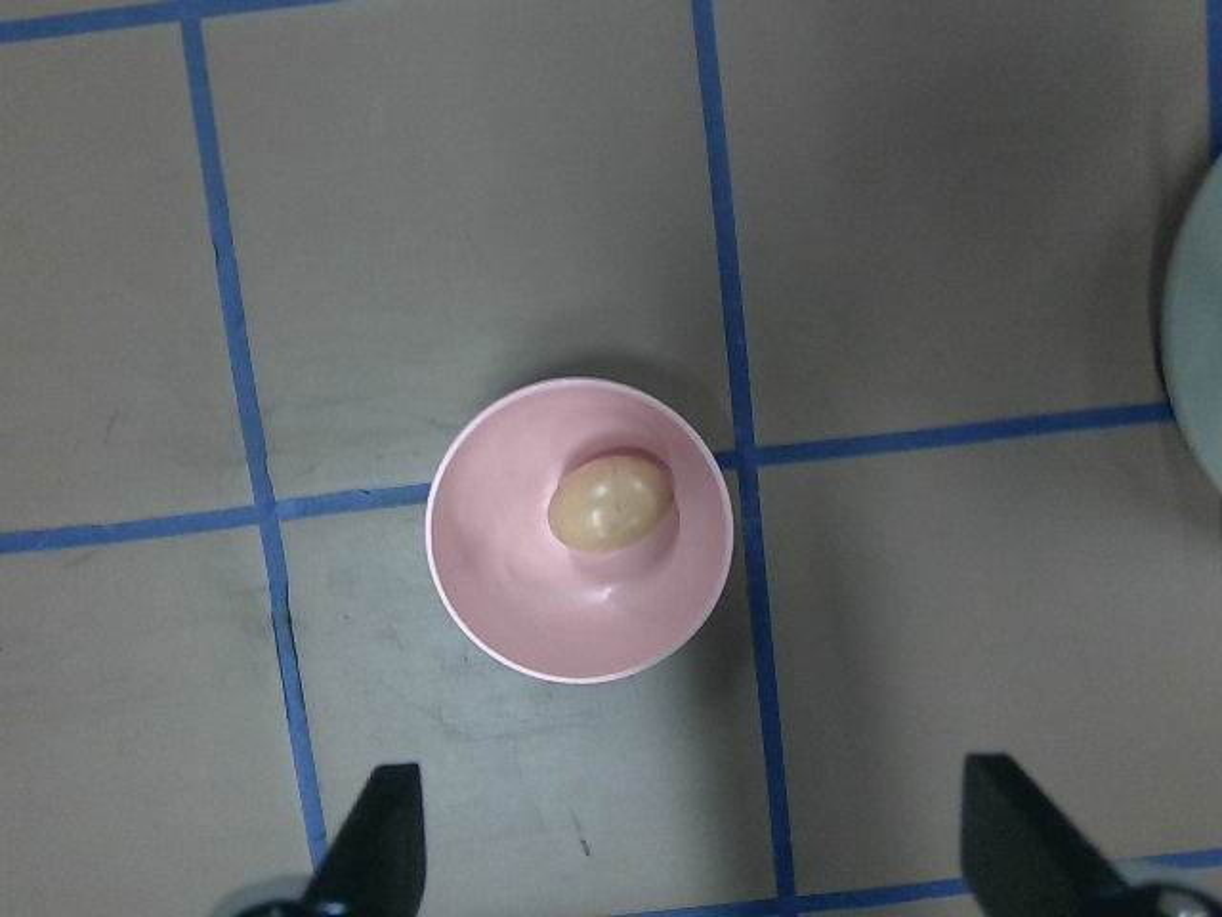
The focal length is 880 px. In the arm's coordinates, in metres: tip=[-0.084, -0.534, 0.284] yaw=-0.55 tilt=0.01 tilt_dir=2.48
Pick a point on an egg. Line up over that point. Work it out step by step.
Egg: pixel (608, 501)
Where the gripper would land: (646, 527)
Offset right in the image ≈ -0.017 m
Offset up in the image ≈ 0.013 m
Image right, in the arm's axes = (cos(yaw), sin(yaw)) = (cos(-0.55), sin(-0.55)) = (0.853, -0.523)
Image up, in the arm's axes = (-sin(yaw), cos(yaw)) = (0.523, 0.853)
Move = offset right × image right + offset up × image up = -0.017 × (0.853, -0.523) + 0.013 × (0.523, 0.853) = (-0.008, 0.020) m
Goal = tip + move = (-0.084, -0.534) + (-0.008, 0.020) = (-0.092, -0.514) m
Distance to move = √((-0.008)² + 0.020²) = 0.022 m
Lined up already (within 0.02 m)? 0.022 ≥ 0.02, so no
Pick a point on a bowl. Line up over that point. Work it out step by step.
Bowl: pixel (569, 616)
Where the gripper would land: (646, 527)
Offset right in the image ≈ -0.037 m
Offset up in the image ≈ -0.045 m
Image right, in the arm's axes = (cos(yaw), sin(yaw)) = (cos(-0.55), sin(-0.55)) = (0.853, -0.523)
Image up, in the arm's axes = (-sin(yaw), cos(yaw)) = (0.523, 0.853)
Move = offset right × image right + offset up × image up = -0.037 × (0.853, -0.523) + (-0.045) × (0.523, 0.853) = (-0.055, -0.019) m
Goal = tip + move = (-0.084, -0.534) + (-0.055, -0.019) = (-0.139, -0.553) m
Distance to move = √((-0.055)² + (-0.019)²) = 0.058 m
Lined up already (within 0.02 m)? 0.058 ≥ 0.02, so no
